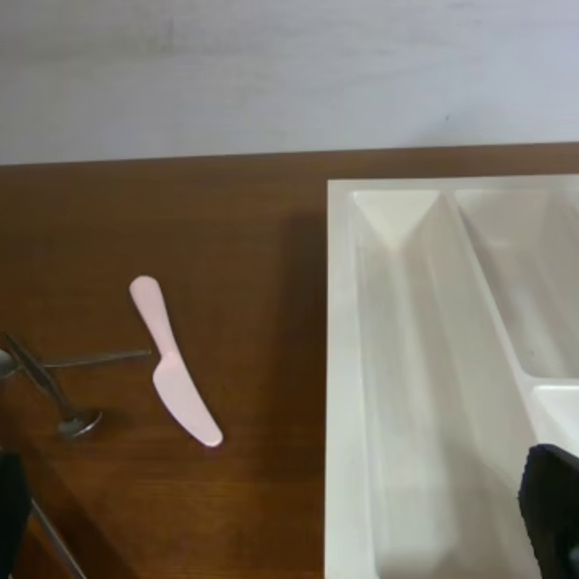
Figure out whether the pale plastic knife lies left or right of the hand.
=> Left
gripper pushed 0.6m where it points... still short of the handle at (145, 291)? Answer yes or no.
=> No
Relative to the hand, does the utensil at (78, 423) fall on the left or right?
=> Left
quick check: the handle at (145, 291) left or right of the tool tip
=> Left
